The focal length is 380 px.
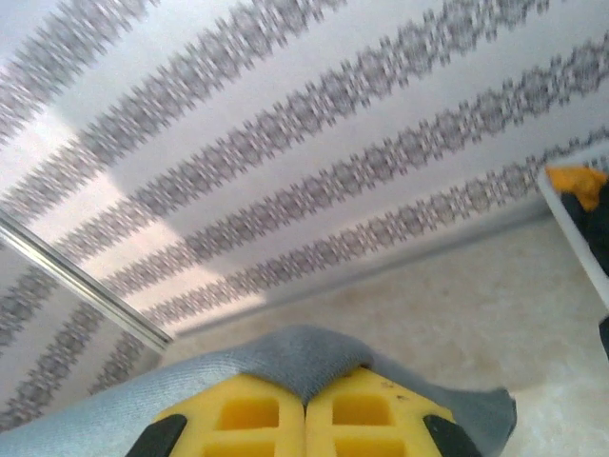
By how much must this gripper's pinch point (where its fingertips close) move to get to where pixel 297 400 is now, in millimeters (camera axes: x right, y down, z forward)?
(-2, -5, -25)

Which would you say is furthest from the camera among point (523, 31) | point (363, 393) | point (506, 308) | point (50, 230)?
point (50, 230)

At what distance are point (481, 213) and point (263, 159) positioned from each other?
1.281 feet

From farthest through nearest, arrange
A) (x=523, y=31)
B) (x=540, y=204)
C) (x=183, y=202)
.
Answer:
(x=183, y=202) > (x=540, y=204) > (x=523, y=31)

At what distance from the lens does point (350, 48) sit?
0.51m

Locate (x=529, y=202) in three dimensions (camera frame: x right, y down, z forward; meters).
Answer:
(0.377, -0.051, 0.622)

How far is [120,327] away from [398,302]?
2.359 ft

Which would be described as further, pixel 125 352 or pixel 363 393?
pixel 125 352

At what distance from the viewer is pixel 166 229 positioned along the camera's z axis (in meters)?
0.77

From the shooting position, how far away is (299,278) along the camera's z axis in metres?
0.81

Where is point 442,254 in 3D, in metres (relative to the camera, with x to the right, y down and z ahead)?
(0.251, 0.040, 0.678)

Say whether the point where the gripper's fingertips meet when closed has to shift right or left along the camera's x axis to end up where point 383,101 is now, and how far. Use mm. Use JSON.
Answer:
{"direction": "right", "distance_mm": 116}

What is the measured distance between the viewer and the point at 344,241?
0.73 metres

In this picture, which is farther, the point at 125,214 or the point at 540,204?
the point at 125,214

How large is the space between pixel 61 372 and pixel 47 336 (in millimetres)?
85

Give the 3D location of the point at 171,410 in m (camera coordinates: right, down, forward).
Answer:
(-0.023, 0.031, 0.066)

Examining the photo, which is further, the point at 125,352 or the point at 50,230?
the point at 125,352

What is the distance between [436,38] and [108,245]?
752 millimetres

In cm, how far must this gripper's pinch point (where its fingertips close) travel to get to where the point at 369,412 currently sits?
2.5

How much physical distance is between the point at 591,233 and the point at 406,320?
0.29 meters

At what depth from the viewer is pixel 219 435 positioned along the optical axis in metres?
0.06

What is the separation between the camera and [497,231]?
2.113 ft

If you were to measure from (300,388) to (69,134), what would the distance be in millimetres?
741

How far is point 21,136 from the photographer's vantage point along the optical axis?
2.180 feet

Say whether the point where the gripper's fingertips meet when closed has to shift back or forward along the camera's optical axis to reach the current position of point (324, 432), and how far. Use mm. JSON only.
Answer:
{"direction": "back", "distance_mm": 35}

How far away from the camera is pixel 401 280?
69.3 centimetres

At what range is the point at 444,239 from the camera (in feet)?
2.26
